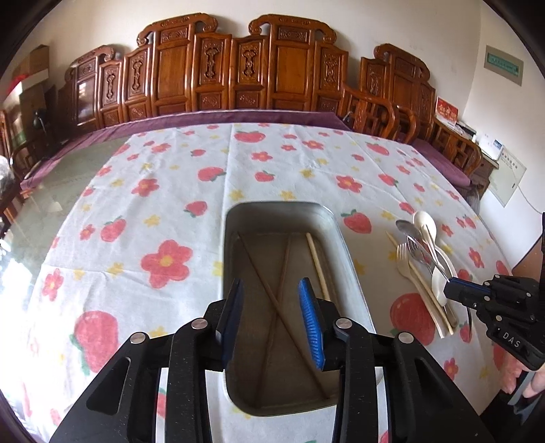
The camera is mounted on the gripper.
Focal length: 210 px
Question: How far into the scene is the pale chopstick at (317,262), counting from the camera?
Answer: 25.2 centimeters.

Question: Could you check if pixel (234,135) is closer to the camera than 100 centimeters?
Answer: Yes.

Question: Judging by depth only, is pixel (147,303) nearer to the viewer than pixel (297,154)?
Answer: Yes.

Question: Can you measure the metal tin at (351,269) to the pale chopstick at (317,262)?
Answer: 6.6 centimeters.

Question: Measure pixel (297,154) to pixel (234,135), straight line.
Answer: 17.8 centimeters.

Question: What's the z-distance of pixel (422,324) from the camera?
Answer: 19.8 centimeters.

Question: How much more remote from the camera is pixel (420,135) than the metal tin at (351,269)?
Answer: 100.2 centimeters.

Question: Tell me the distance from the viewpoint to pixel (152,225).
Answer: 27.2 centimeters.

